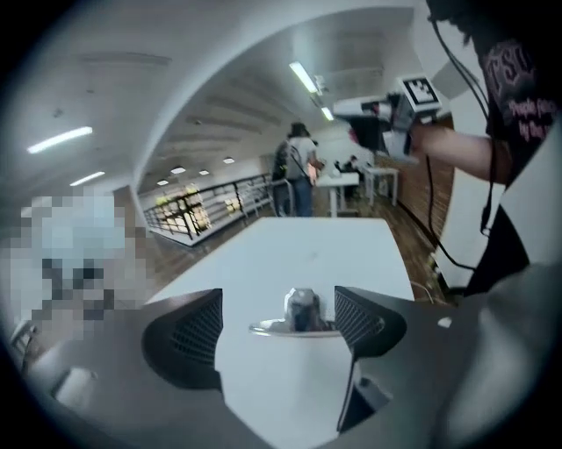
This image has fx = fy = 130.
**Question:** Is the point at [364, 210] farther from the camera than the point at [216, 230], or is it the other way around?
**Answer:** the point at [216, 230]

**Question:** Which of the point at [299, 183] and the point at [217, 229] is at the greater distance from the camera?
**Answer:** the point at [217, 229]

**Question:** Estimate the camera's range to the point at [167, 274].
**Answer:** approx. 5.3 feet

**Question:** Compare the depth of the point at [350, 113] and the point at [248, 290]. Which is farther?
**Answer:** the point at [248, 290]

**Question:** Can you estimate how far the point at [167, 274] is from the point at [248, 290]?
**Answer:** approx. 7.2 feet

